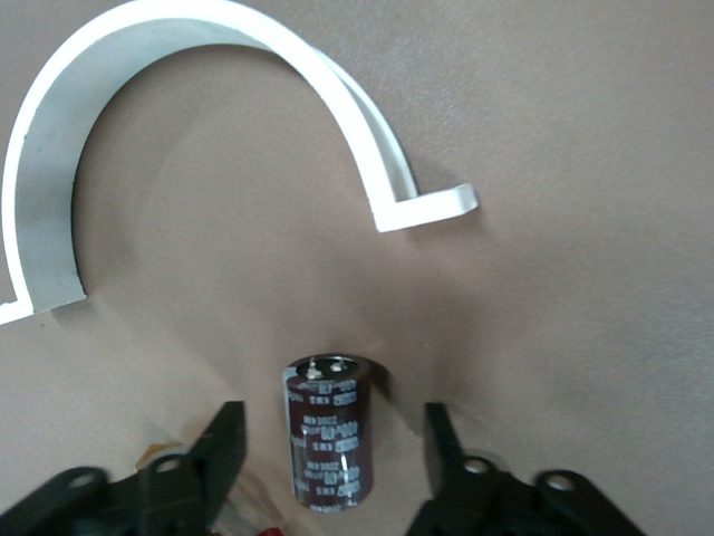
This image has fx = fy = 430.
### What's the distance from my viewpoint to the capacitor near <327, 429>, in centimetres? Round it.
14

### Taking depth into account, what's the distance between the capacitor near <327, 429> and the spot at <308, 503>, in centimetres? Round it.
3

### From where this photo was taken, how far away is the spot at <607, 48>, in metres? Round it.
0.12

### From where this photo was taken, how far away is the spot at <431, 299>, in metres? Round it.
0.15

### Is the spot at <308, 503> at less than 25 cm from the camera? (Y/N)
Y

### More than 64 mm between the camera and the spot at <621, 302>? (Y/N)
Y

